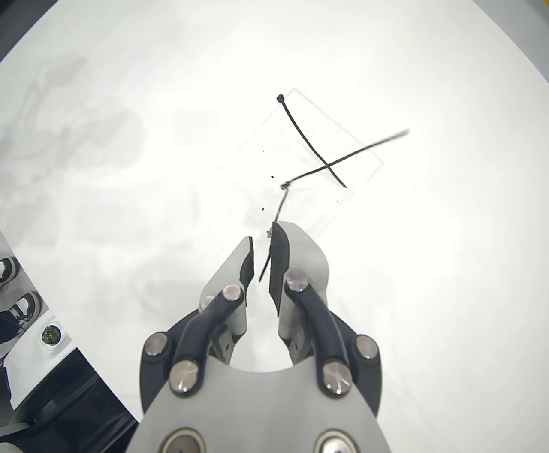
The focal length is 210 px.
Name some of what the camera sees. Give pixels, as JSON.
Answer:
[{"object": "thin clear plate", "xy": [365, 155]}]

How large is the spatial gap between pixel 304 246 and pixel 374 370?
53 mm

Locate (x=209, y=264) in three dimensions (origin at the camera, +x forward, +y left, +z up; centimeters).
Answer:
(20.1, 5.9, -4.6)

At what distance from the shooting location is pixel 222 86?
8.20 inches

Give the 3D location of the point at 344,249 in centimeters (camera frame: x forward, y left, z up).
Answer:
(19.5, -7.0, -3.1)

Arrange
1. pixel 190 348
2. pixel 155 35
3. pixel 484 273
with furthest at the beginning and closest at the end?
pixel 155 35, pixel 484 273, pixel 190 348

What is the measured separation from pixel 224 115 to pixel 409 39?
21.4 centimetres

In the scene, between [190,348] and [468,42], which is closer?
[190,348]

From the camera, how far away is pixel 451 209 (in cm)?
19.1

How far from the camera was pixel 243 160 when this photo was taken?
204 millimetres

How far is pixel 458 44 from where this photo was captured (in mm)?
200

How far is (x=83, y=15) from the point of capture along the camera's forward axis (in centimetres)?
22.0

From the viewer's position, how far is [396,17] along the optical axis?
205 millimetres

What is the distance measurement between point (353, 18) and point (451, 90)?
12.9cm

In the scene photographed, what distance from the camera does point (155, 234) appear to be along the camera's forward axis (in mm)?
204

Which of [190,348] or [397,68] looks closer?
[190,348]

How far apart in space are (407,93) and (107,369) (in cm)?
41.8

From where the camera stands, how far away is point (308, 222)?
0.650 ft
